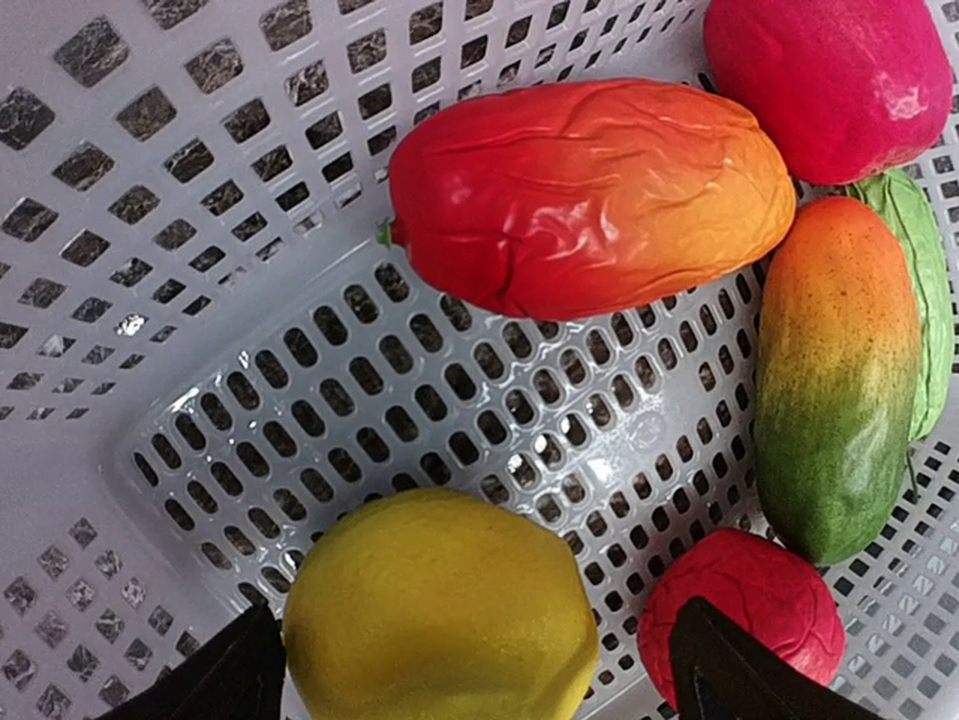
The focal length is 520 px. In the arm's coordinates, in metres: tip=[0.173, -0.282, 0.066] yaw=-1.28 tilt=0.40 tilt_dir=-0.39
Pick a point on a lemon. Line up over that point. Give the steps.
Lemon: pixel (438, 606)
Going straight down, the gripper lands at: (478, 634)
Error right in the picture ≈ -0.009 m
Error up in the picture ≈ 0.012 m
Picture right, in the arm's axes = (cos(yaw), sin(yaw)) = (cos(-1.28), sin(-1.28)) = (0.287, -0.958)
Picture up, in the arm's axes = (-sin(yaw), cos(yaw)) = (0.958, 0.287)
Move = error right × picture right + error up × picture up = -0.009 × (0.287, -0.958) + 0.012 × (0.958, 0.287) = (0.009, 0.012) m
Goal = tip + move = (0.173, -0.282) + (0.009, 0.012) = (0.182, -0.270) m
Length of the move = √(0.009² + 0.012²) = 0.015 m
Already lined up (within 0.02 m)? 0.015 < 0.02, so yes
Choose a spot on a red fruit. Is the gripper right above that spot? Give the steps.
Red fruit: pixel (767, 588)
Going straight down, the gripper lands at: (478, 634)
Error right in the picture ≈ 0.089 m
Error up in the picture ≈ -0.018 m (as if seen from straight overhead; perspective puts the point's pixel above the landing spot)
Picture right, in the arm's axes = (cos(yaw), sin(yaw)) = (cos(-1.28), sin(-1.28)) = (0.287, -0.958)
Picture up, in the arm's axes = (-sin(yaw), cos(yaw)) = (0.958, 0.287)
Move = error right × picture right + error up × picture up = 0.089 × (0.287, -0.958) + (-0.018) × (0.958, 0.287) = (0.008, -0.090) m
Goal = tip + move = (0.173, -0.282) + (0.008, -0.090) = (0.181, -0.372) m
Length of the move = √(0.008² + (-0.090)²) = 0.090 m
Lined up (within 0.02 m)? 0.090 ≥ 0.02, so no
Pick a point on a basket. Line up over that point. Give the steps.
Basket: pixel (231, 371)
Going straight down, the gripper lands at: (478, 634)
Error right in the picture ≈ -0.051 m
Error up in the picture ≈ 0.050 m
Picture right, in the arm's axes = (cos(yaw), sin(yaw)) = (cos(-1.28), sin(-1.28)) = (0.287, -0.958)
Picture up, in the arm's axes = (-sin(yaw), cos(yaw)) = (0.958, 0.287)
Move = error right × picture right + error up × picture up = -0.051 × (0.287, -0.958) + 0.050 × (0.958, 0.287) = (0.033, 0.063) m
Goal = tip + move = (0.173, -0.282) + (0.033, 0.063) = (0.206, -0.219) m
Length of the move = √(0.033² + 0.063²) = 0.071 m
Already lined up (within 0.02 m)? 0.071 ≥ 0.02, so no
